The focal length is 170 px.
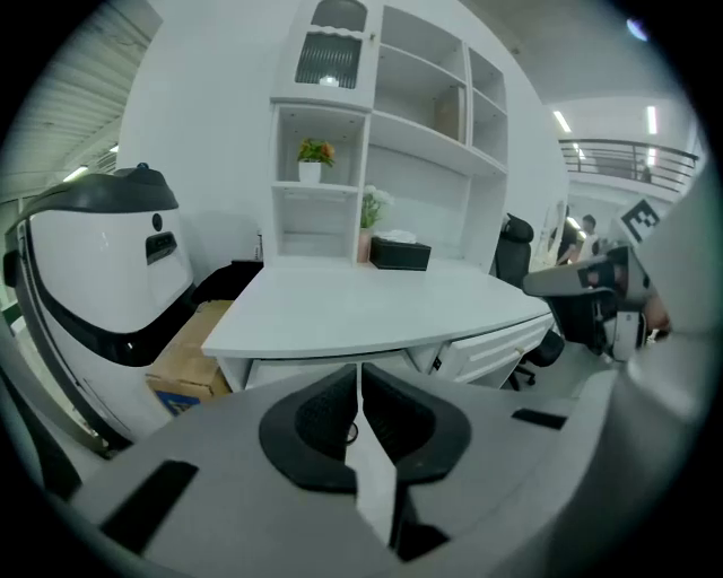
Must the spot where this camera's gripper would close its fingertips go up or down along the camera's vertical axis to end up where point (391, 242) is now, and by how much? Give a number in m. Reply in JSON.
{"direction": "up", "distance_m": 0.200}

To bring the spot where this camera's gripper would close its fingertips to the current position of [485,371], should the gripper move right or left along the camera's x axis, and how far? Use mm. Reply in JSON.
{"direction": "right", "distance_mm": 320}

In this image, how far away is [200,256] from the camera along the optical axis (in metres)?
0.631

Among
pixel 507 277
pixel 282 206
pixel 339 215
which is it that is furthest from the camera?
pixel 507 277

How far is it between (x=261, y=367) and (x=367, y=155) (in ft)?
2.770

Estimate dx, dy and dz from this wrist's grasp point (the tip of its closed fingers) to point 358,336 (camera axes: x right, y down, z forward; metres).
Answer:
(-0.008, 0.026, 0.140)

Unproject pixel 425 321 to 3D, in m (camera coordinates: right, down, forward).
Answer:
(0.126, 0.069, 0.306)

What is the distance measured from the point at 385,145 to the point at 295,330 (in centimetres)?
79.3

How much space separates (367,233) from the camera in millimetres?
622

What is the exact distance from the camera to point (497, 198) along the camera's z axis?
2.119 feet

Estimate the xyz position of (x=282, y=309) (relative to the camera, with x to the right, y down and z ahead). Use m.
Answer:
(-0.139, 0.046, 0.295)

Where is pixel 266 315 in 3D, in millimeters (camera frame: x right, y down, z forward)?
(-160, 54, 271)

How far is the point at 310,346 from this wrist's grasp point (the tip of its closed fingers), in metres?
0.138

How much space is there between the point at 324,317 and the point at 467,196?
1.032 m

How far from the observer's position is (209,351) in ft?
0.591

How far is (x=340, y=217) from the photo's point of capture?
714mm

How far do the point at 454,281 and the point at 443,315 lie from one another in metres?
0.290

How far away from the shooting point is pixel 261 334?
22.5 centimetres

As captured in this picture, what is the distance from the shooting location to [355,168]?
518 millimetres

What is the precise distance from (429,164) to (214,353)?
103.2 centimetres

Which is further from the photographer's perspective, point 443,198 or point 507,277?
point 507,277

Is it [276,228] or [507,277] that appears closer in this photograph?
[276,228]

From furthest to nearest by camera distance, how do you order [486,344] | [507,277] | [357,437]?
[507,277] → [486,344] → [357,437]

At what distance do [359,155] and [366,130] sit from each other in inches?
3.13

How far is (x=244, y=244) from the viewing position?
67.2cm

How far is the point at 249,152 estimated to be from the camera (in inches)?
20.61

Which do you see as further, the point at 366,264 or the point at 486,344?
the point at 366,264
